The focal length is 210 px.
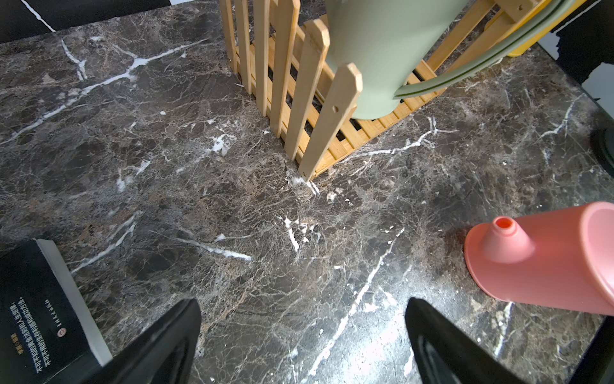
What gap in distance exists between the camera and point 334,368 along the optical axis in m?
0.227

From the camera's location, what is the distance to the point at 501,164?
0.353 metres

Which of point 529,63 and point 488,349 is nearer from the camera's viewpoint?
point 488,349

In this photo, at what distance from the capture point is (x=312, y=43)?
148mm

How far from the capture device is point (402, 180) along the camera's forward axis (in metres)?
0.313

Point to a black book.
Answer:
(36, 308)

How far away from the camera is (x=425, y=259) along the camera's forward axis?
0.922ft

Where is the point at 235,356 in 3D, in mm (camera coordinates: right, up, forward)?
(-67, -160, 216)

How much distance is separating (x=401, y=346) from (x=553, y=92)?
558 millimetres

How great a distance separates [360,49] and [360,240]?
0.206 m

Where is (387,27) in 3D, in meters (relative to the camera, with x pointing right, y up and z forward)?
(0.080, 0.137, 0.199)

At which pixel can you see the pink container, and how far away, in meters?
(547, 256), 0.204 meters

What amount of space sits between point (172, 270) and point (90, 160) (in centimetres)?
15.8

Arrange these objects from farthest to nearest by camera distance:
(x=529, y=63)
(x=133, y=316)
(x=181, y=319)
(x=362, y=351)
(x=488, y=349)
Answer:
(x=529, y=63)
(x=488, y=349)
(x=362, y=351)
(x=133, y=316)
(x=181, y=319)

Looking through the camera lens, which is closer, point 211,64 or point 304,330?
point 304,330

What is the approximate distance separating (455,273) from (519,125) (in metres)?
0.305

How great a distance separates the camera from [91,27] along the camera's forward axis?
0.304 metres

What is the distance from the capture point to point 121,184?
9.78 inches

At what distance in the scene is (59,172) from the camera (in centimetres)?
24.1
